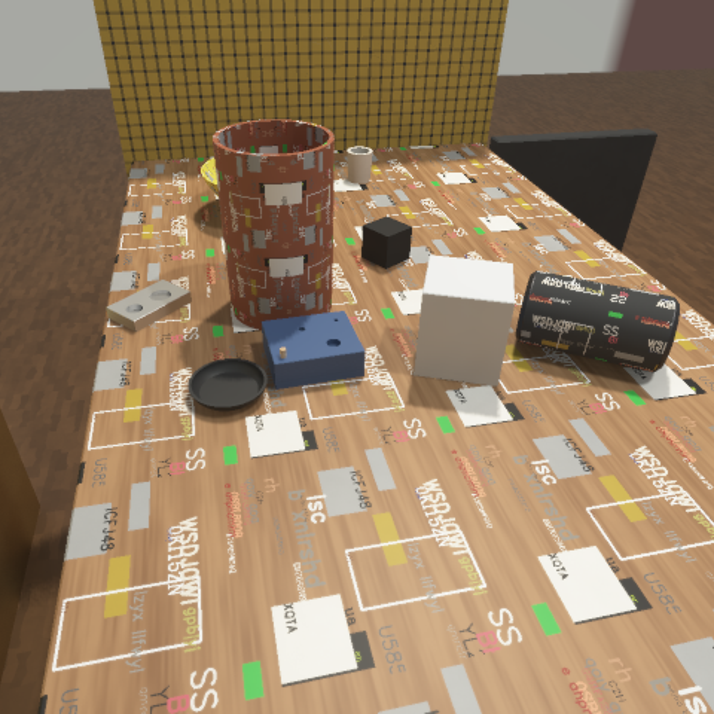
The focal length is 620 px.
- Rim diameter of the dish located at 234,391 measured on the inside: 5.8 cm
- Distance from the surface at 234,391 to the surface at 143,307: 15.3 cm
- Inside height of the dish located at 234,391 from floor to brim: 0.9 cm
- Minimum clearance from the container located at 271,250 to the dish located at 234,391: 6.2 cm
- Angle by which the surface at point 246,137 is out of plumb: 0°
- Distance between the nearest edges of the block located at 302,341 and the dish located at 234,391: 0.6 cm
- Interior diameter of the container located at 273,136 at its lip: 9.4 cm
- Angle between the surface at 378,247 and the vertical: 0°
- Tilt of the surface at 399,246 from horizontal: 90°
